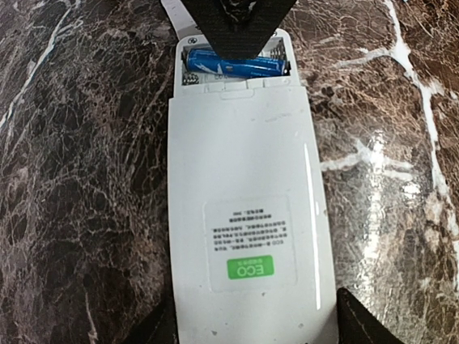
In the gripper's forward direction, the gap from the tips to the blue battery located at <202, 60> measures 5.4 centimeters.
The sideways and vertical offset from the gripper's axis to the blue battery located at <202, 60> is 2.3 centimeters to the left and 8.0 centimeters up.
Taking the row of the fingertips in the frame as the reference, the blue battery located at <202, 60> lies above it.
